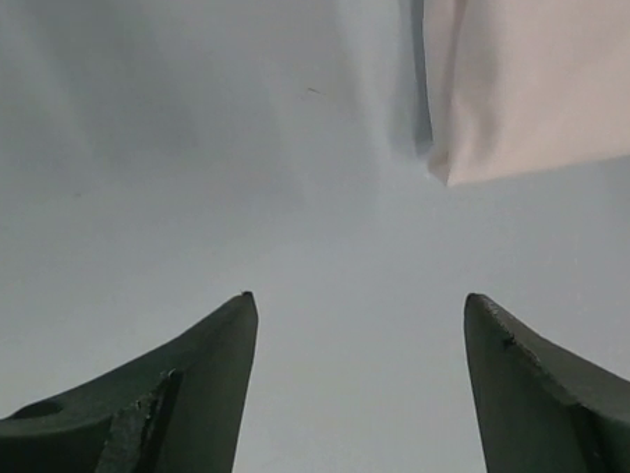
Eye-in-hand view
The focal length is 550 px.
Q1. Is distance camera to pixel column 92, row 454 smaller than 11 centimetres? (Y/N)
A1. Y

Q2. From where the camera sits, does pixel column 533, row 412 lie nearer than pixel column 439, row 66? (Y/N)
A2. Y

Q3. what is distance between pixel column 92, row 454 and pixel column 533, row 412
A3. The distance is about 6.7 centimetres.

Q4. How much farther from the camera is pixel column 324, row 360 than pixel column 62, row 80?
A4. Around 7.5 centimetres, I think.

